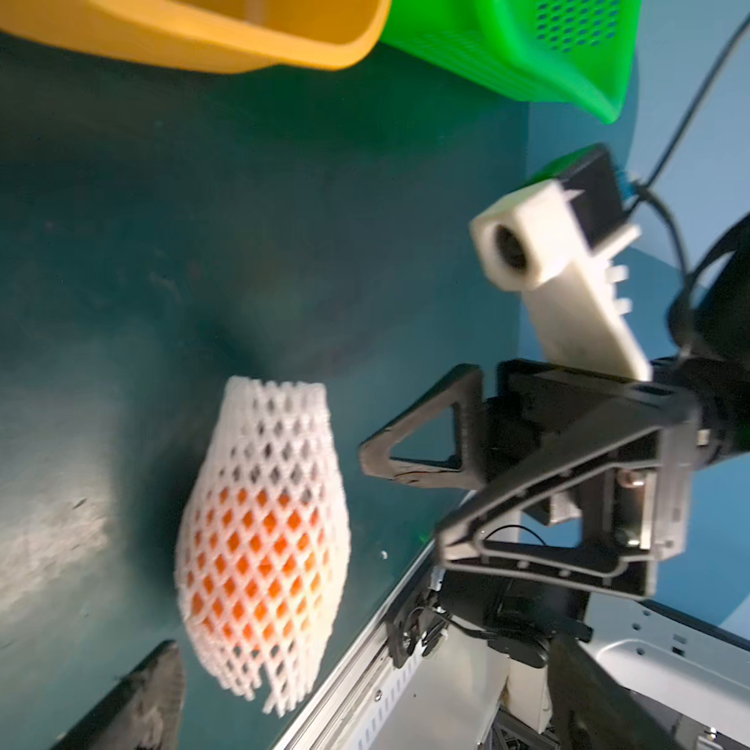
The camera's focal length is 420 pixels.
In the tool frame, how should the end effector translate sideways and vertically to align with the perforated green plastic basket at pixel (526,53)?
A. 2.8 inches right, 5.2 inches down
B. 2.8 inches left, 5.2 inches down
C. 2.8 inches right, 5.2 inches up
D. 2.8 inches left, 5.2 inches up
C. 2.8 inches right, 5.2 inches up

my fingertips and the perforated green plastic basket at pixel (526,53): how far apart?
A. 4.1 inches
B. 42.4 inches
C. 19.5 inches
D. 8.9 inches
D. 8.9 inches

